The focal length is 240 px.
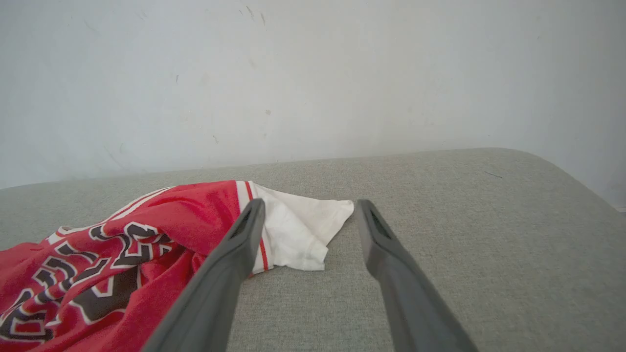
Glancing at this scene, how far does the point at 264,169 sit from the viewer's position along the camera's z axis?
0.379 meters

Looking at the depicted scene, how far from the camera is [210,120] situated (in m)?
0.487

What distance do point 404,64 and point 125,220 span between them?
43.5 cm

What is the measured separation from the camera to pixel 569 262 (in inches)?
7.62

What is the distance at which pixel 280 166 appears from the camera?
15.05 inches

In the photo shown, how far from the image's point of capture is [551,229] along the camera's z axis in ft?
0.742

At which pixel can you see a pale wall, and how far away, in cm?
(313, 73), 42.3 cm

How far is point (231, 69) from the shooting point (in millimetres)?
426

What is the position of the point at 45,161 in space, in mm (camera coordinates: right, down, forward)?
(-660, -36, 571)

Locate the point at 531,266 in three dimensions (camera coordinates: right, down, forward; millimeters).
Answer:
(184, 76, 194)

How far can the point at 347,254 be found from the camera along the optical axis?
21.6cm

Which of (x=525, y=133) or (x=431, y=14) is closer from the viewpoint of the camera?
(x=431, y=14)

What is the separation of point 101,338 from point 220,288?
15.3 cm

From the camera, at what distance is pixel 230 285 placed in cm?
7.1

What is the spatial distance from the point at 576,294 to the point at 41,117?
883mm

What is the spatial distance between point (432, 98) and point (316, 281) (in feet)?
1.296

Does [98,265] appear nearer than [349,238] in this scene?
Yes

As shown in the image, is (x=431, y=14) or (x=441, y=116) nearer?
(x=431, y=14)

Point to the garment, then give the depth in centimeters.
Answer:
(171, 215), 18.8 centimeters
